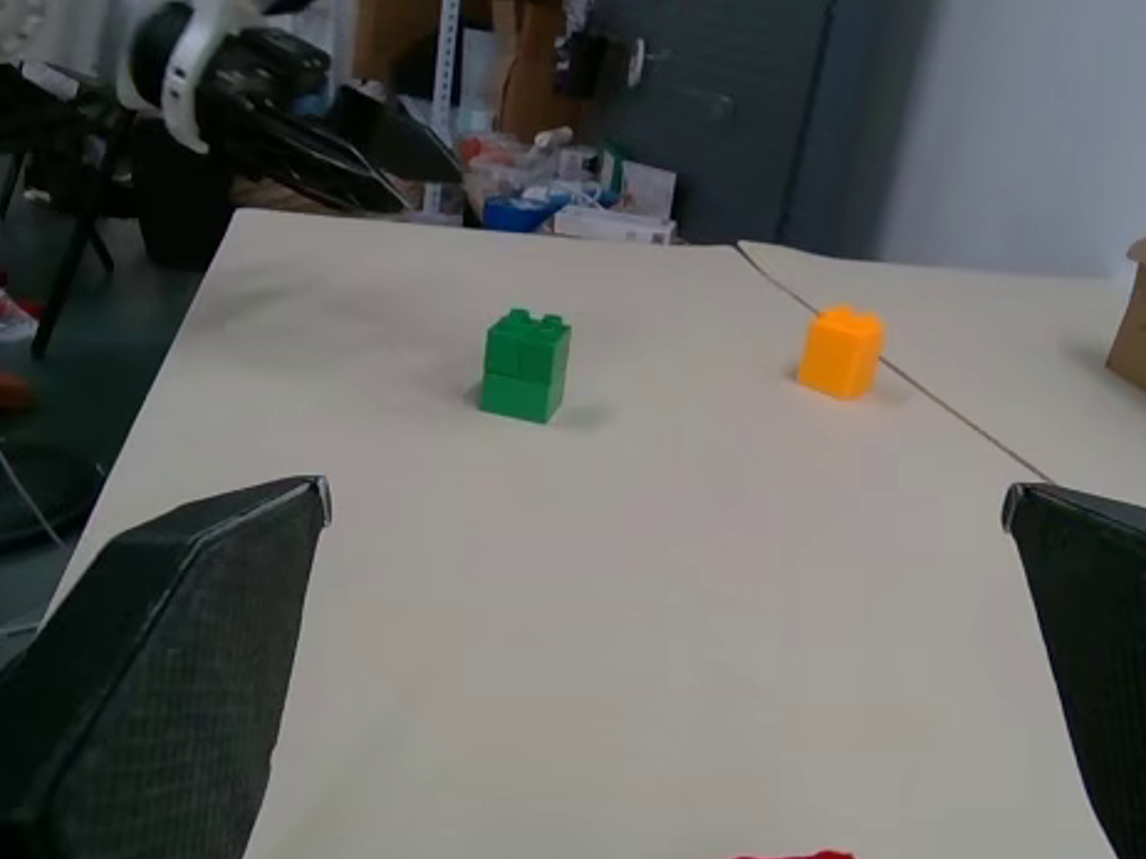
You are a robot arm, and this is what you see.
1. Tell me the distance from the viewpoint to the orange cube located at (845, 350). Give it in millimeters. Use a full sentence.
Measured from the camera, the orange cube located at (845, 350) is 500 millimeters away.
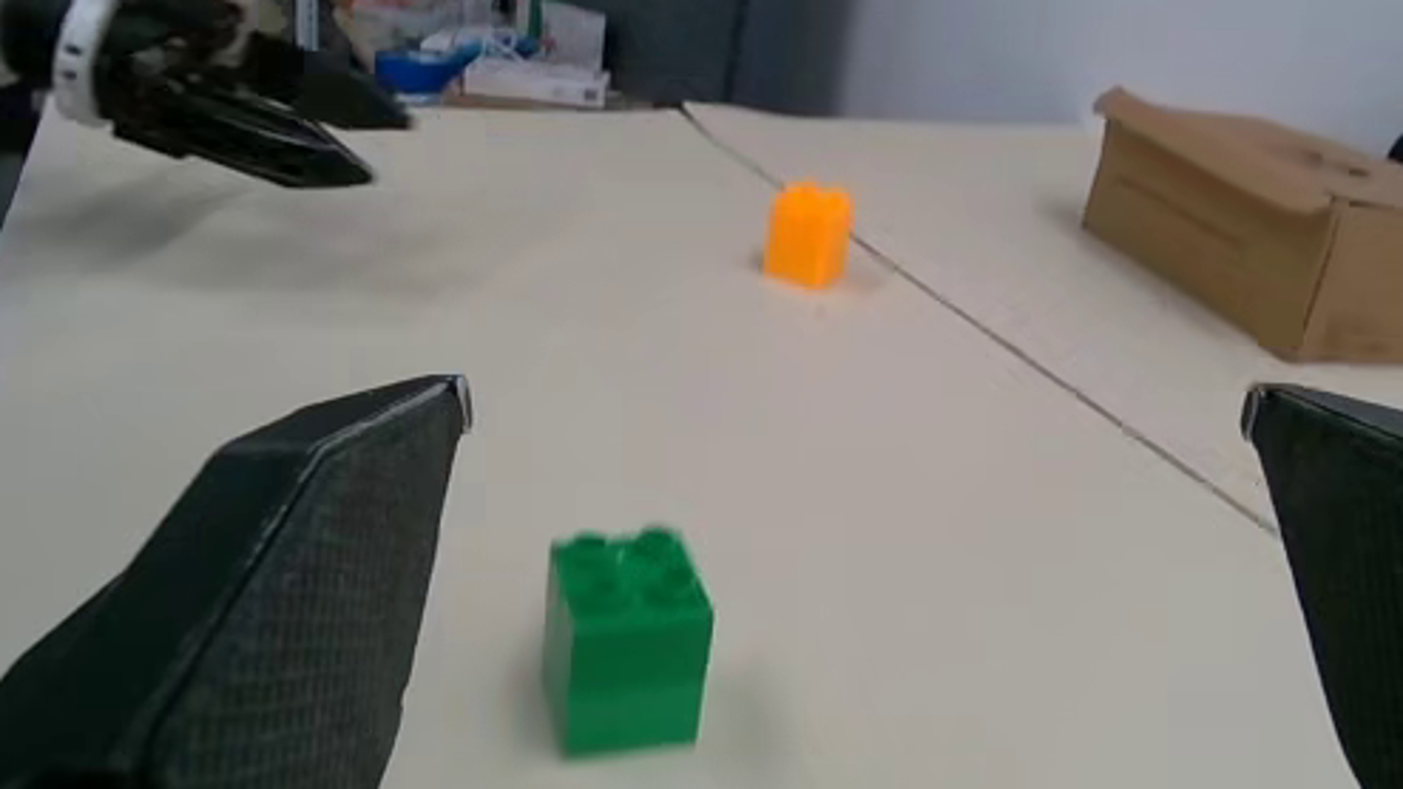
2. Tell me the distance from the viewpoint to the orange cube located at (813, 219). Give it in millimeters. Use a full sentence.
Measured from the camera, the orange cube located at (813, 219) is 519 millimeters away.
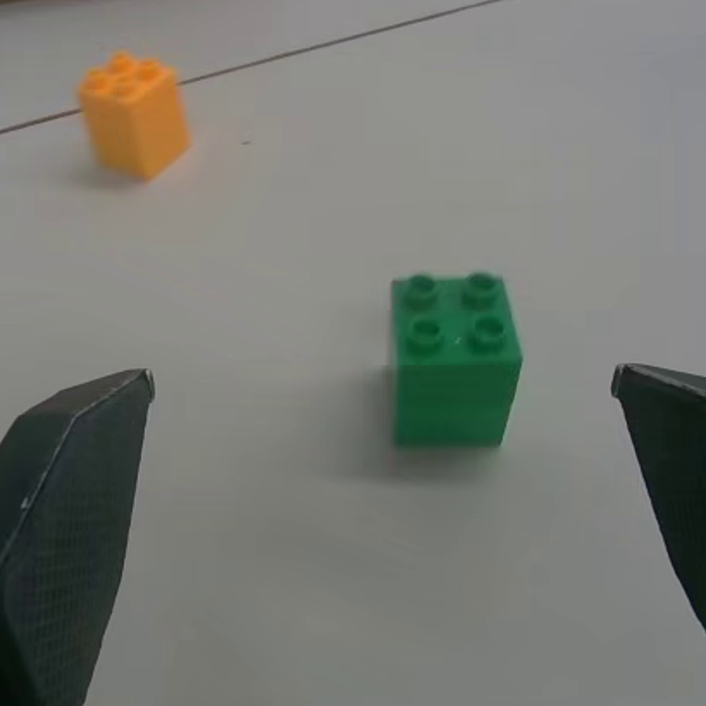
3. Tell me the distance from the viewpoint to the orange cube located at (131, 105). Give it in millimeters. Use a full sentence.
Measured from the camera, the orange cube located at (131, 105) is 262 millimeters away.
